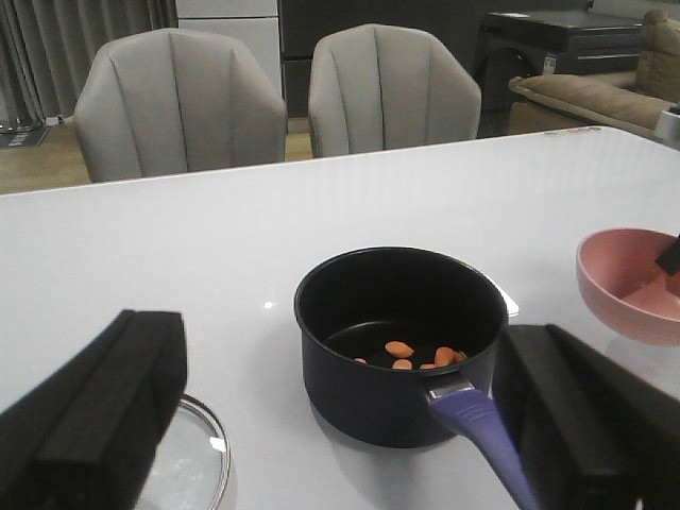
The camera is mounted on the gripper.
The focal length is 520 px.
What's the range from the camera to point (430, 411)?
[a] 68 cm
[b] 139 cm
[c] 284 cm
[d] 33 cm
d
Please compute the straight-line distance between point (203, 245) and point (31, 245).
[a] 21 cm
[b] 38 cm
a
Estimate the camera's range to point (31, 245).
[a] 17 cm
[b] 66 cm
[c] 33 cm
b
So how far is point (430, 411) from point (301, 199)?
[a] 49 cm
[b] 115 cm
[c] 32 cm
[d] 75 cm
a
